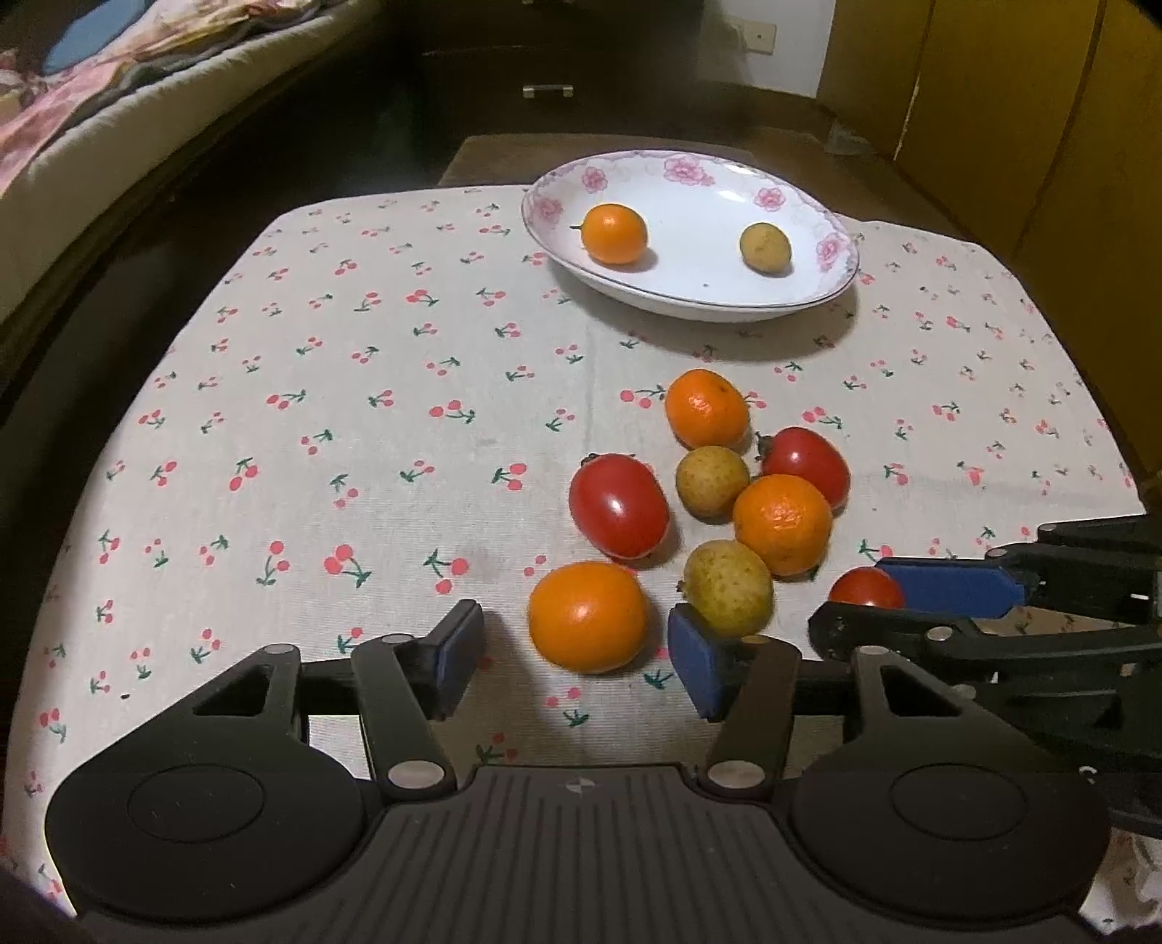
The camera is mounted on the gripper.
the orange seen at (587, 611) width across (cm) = 3
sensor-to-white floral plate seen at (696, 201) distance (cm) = 32
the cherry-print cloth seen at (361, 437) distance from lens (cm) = 21
